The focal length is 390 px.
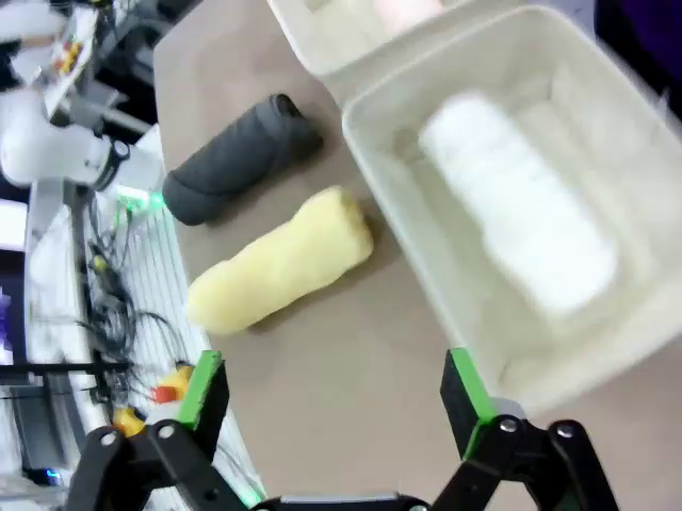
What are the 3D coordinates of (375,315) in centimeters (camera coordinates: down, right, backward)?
(5.5, 3.5, -39.8)

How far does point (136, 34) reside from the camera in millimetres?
1497

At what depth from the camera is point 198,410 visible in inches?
3.95

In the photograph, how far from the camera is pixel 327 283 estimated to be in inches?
15.69

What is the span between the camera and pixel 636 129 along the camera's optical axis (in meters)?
0.23

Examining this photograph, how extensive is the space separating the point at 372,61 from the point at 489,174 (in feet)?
0.45

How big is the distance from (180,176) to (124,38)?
1623 mm

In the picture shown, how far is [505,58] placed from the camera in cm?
30.1

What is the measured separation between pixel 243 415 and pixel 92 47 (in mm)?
1814

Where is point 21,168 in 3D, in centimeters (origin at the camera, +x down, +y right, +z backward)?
(-17.6, -59.6, -52.5)

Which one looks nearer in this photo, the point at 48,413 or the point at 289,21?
the point at 289,21

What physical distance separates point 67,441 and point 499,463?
1.29 metres

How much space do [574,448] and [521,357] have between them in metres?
0.25

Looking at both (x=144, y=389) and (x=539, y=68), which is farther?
(x=144, y=389)

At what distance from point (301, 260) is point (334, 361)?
11.9 cm

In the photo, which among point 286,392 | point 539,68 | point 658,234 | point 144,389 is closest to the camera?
point 658,234

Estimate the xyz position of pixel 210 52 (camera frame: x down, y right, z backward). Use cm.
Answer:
(-38.1, -23.8, -59.9)

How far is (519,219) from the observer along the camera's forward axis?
27.4 cm

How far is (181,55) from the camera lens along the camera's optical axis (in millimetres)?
644

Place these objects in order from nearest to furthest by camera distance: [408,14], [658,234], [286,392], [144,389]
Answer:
1. [658,234]
2. [408,14]
3. [286,392]
4. [144,389]

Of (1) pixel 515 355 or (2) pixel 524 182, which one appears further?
(1) pixel 515 355

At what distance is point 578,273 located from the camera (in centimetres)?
25.1

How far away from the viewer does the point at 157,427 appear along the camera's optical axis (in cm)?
8.9
